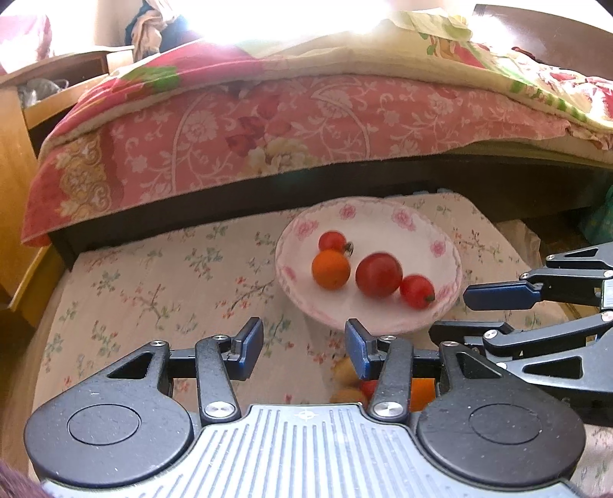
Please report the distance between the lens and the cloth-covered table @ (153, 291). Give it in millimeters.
Approx. 278 mm.

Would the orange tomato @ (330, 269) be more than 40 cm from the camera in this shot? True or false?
False.

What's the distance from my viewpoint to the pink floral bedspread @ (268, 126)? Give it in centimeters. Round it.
Approx. 31 cm.

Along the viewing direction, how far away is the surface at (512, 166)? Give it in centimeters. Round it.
Approx. 42 cm.

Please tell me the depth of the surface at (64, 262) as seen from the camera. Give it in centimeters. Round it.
Approx. 32 cm.

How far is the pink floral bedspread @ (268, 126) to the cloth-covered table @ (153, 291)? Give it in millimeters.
Approx. 227 mm.

